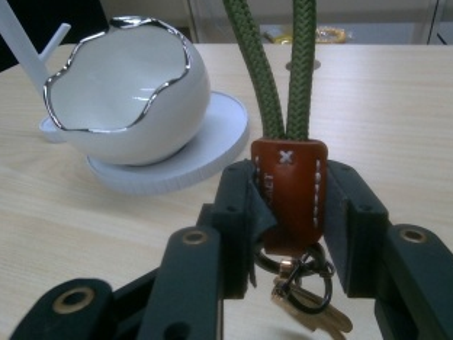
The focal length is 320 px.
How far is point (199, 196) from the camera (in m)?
0.267
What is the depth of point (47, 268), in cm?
22.9
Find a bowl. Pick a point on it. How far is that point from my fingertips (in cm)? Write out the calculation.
Where the fingertips would meet: at (282, 183), depth ≈ 11.2 cm
Bowl: at (127, 93), depth ≈ 31.3 cm
Forward = object depth - fingertip depth = 31.3 - 11.2 = 20.1 cm
Right of the fingertips ≈ -13.9 cm
Down from the fingertips ≈ -7.8 cm
Total distance = √(forward² + right² + down²) = √(20.1² + (-13.9)² + (-7.8)²) = 25.7 cm
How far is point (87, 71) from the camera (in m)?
0.293
